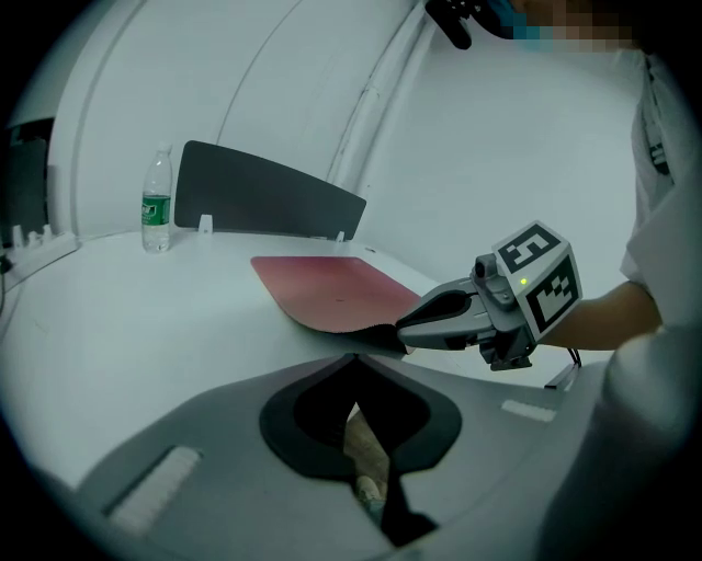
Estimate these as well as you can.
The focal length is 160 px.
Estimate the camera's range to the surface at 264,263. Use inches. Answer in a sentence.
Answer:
Relative to the camera, the surface at 264,263 sits at a depth of 15.0 inches.
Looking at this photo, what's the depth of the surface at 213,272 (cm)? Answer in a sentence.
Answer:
The distance between the lens and the surface at 213,272 is 27.3 centimetres.
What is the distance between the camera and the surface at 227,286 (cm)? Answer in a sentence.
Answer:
The range from the camera to the surface at 227,286 is 25.8 centimetres.
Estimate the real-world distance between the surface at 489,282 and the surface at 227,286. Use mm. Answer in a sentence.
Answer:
From the surface at 489,282 to the surface at 227,286 it is 385 millimetres.
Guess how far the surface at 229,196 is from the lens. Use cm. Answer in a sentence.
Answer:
The z-distance from the camera to the surface at 229,196 is 39.8 centimetres.
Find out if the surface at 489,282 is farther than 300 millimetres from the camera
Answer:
No.
